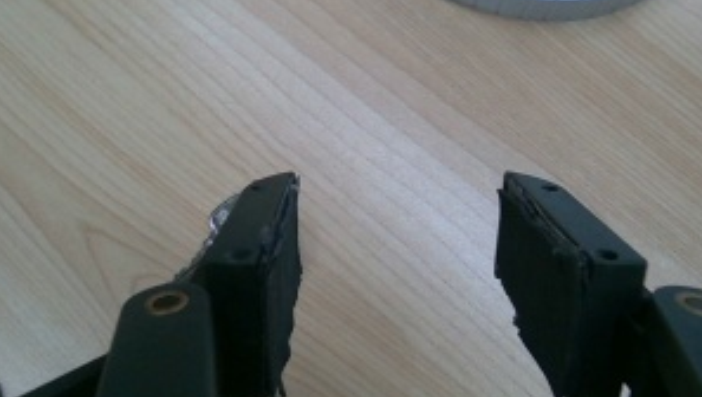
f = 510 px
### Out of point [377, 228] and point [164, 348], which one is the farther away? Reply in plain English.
Comparing point [164, 348] and point [377, 228], the more distant object is point [377, 228].

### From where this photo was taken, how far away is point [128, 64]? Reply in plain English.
Point [128, 64] appears at a camera distance of 0.214 m.

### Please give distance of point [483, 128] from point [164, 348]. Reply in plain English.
The real-world distance between point [483, 128] and point [164, 348] is approximately 0.170 m.

